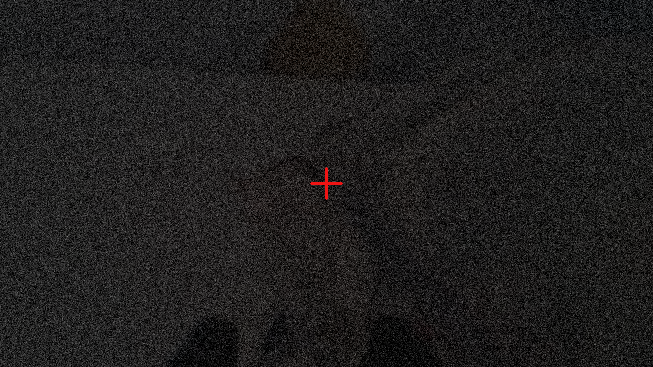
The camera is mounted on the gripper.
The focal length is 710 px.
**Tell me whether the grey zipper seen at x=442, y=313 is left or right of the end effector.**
Easy: right.

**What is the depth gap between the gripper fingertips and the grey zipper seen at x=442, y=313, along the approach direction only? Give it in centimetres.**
Approx. 22 cm.

